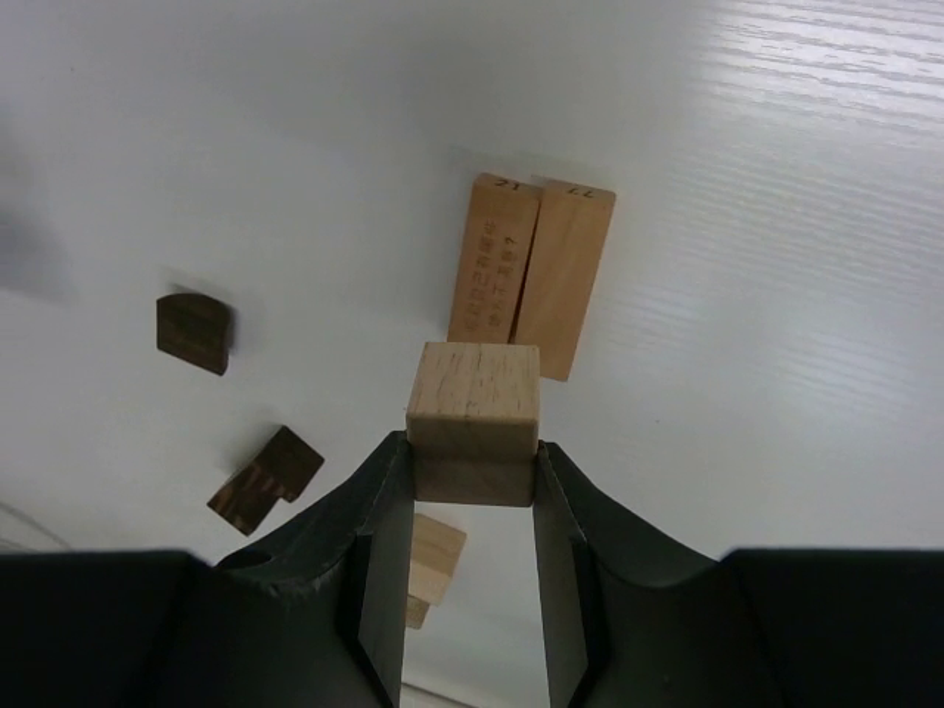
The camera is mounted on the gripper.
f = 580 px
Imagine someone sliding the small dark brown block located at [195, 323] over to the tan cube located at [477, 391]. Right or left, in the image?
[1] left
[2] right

[2] right

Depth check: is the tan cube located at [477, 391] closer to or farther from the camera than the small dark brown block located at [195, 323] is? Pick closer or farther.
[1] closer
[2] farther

[1] closer

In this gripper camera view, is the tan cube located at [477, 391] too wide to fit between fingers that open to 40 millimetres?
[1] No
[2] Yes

[1] No

